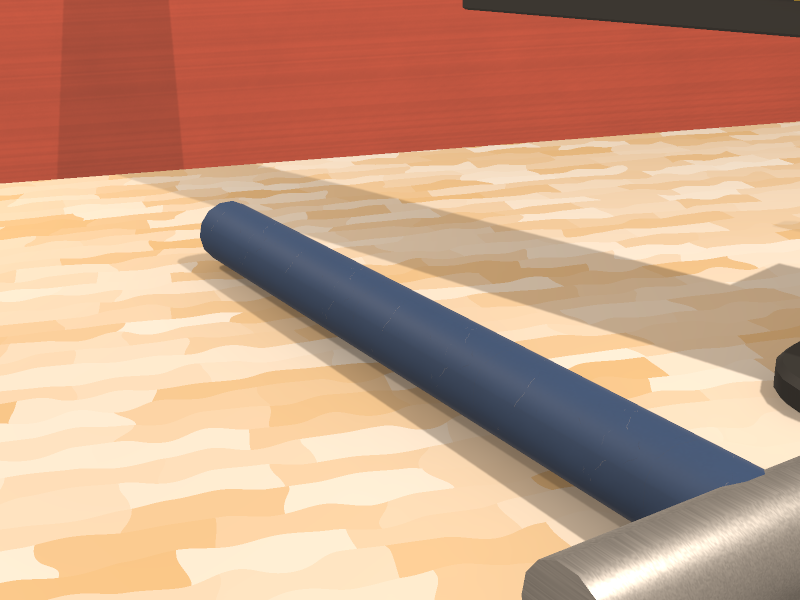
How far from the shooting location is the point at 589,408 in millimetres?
272

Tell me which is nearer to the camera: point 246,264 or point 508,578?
point 508,578

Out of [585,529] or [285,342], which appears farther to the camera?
[285,342]

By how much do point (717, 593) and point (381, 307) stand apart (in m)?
0.16

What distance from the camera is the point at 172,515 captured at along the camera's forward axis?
0.28 m

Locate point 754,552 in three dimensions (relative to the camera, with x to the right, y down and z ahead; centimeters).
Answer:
(6.8, 4.8, 21.7)

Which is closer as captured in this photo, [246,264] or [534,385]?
[534,385]

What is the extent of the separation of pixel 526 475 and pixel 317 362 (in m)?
0.10

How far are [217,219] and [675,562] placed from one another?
275 mm

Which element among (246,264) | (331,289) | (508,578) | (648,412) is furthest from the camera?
(246,264)

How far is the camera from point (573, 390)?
10.99 inches

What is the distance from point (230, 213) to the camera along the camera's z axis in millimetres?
441

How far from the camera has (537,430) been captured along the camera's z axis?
0.28 meters

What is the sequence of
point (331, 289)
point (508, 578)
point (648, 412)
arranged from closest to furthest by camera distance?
point (508, 578) < point (648, 412) < point (331, 289)

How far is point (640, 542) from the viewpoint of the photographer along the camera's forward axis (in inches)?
8.37

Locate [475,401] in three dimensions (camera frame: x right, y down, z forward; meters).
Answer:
(0.020, 0.027, 0.301)

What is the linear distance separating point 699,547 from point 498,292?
0.21m

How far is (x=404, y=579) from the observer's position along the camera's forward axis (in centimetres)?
24.9

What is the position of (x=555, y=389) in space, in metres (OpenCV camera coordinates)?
(0.039, 0.022, 0.282)

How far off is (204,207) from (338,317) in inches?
8.00

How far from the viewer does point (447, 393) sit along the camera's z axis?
1.028 feet

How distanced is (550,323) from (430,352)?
0.08 meters

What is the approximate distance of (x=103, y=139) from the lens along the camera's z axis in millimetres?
660
